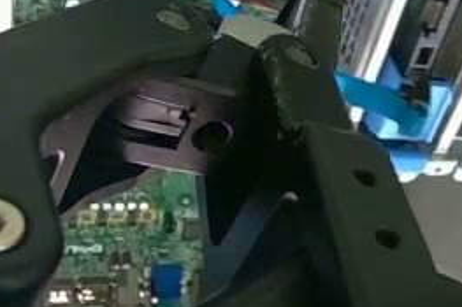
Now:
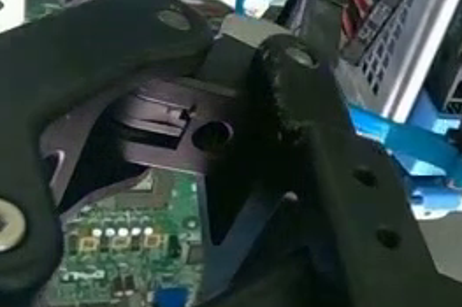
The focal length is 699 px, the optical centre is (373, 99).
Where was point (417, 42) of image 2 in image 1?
[382, 12]
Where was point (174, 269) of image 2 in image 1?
[170, 245]
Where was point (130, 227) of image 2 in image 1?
[126, 202]
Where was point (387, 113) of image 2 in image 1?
[357, 77]
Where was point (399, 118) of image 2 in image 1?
[367, 81]
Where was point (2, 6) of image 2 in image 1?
out of view
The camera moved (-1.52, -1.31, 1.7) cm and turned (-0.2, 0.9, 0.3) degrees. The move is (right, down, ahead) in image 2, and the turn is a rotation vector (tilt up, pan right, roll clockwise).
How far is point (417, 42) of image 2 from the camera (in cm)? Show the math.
Match in image 1: (382, 12)
Lens distortion: small
With the camera's turn undone = (382, 12) rotated by (0.2, -0.9, -0.3) degrees = (371, 10)
Parallax in x = 371 − 417 = -46 px
Pixels from centre = 371 − 373 = -2 px
Depth = (focal length × move right − pixels from centre × move ahead) / parallax = (699 × (-1.52) − (-2) × 1.7) / (-46) = (-1062.48 − (-3.4)) / (-46) = -1059.08 / (-46) = 23.0 cm
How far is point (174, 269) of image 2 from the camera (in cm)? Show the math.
Match in image 1: (170, 245)
Lens distortion: small
With the camera's turn undone = (170, 245) rotated by (0.2, -0.9, -0.3) degrees = (159, 244)
Parallax in y = 244 − 269 = -25 px
Pixels from centre = 244 − 99 = 145 px
Depth = (focal length × move down − pixels from centre × move ahead) / parallax = (699 × (-1.31) − 145 × 1.7) / (-25) = (-915.69 − 246.5) / (-25) = -1162.19 / (-25) = 46.5 cm
